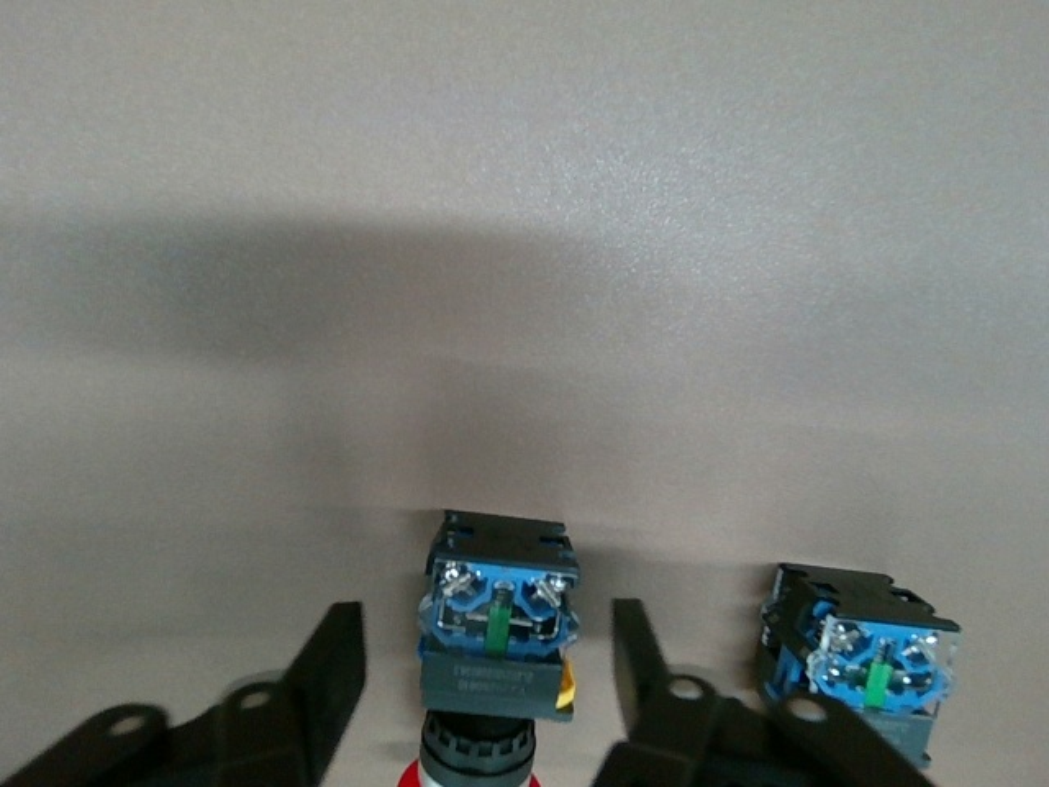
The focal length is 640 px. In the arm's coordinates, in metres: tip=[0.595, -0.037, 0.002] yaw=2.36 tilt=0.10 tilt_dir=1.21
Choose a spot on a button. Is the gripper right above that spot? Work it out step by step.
Button: pixel (494, 630)
Going straight down, the gripper lands at: (486, 627)
Error right in the picture ~ 0.003 m
Error up in the picture ~ 0.013 m
Picture right, in the arm's axes = (cos(yaw), sin(yaw)) = (cos(2.36), sin(2.36)) = (-0.710, 0.704)
Picture up, in the arm's axes = (-sin(yaw), cos(yaw)) = (-0.704, -0.710)
Move = error right * picture right + error up * picture up = 0.003 * (-0.710, 0.704) + 0.013 * (-0.704, -0.710) = (-0.011, -0.007) m
New position = tip + move = (0.595, -0.037) + (-0.011, -0.007) = (0.584, -0.044) m
Distance to move = sqrt((-0.011)**2 + (-0.007)**2) = 0.013 m
Lined up (within 0.02 m)? 0.013 < 0.02, so yes
